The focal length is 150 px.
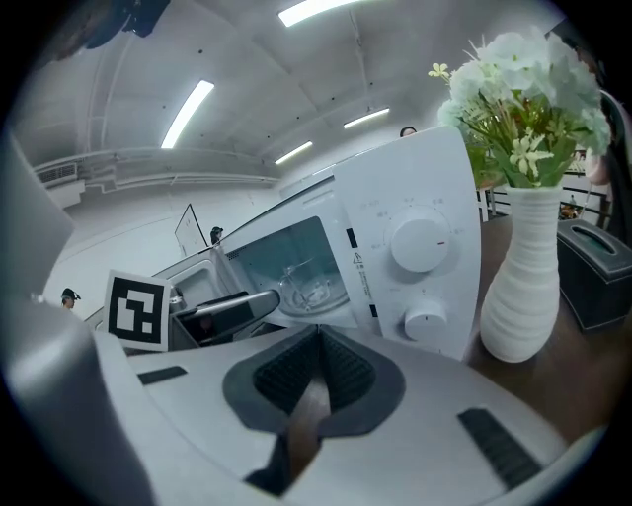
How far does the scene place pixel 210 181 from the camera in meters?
2.985

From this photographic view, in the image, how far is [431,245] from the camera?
82mm

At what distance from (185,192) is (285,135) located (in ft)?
10.832

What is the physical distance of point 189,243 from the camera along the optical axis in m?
1.834

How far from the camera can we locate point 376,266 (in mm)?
123

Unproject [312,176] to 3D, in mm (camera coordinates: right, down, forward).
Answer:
(-226, -2637, 4823)

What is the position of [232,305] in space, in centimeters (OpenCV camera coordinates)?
(-8.9, 5.5, 13.7)

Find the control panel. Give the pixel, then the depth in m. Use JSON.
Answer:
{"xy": [411, 267], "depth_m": 0.093}

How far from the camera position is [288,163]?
492.7 cm

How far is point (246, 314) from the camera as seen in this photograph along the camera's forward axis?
0.471ft

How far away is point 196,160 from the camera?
8.389 feet

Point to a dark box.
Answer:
(596, 271)

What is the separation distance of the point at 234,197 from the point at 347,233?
15.103ft

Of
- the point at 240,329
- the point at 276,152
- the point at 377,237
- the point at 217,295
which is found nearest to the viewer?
the point at 377,237

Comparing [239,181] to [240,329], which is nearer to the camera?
[240,329]

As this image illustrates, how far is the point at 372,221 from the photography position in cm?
11.0

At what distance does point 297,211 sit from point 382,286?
0.413 feet

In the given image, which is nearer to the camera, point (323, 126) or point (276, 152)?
point (323, 126)

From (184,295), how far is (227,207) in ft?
13.471

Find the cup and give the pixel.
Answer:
[301,283]
